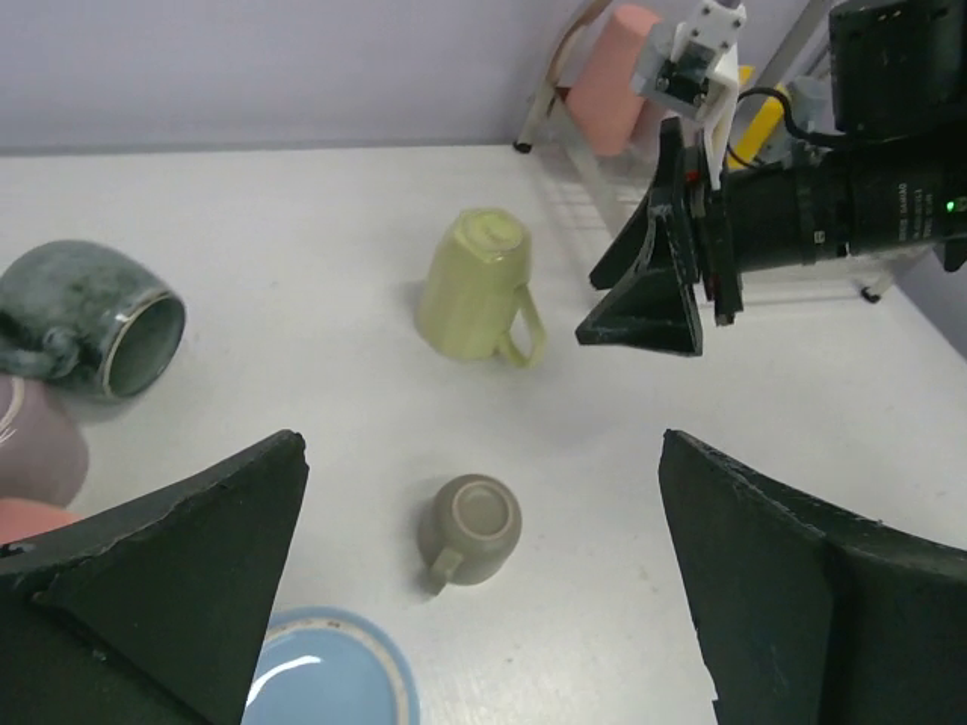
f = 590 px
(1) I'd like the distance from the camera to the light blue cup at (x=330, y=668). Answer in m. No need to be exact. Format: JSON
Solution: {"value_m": 0.28}
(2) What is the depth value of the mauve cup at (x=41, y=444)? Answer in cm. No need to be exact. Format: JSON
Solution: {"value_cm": 32}
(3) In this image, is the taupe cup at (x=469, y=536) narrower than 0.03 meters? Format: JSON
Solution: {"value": false}
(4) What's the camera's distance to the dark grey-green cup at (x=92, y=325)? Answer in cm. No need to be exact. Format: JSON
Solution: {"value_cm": 34}
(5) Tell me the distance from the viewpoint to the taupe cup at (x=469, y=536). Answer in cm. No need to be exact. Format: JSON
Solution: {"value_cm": 37}
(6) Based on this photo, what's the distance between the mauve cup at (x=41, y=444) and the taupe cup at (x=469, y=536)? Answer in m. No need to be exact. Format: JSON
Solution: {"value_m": 0.25}
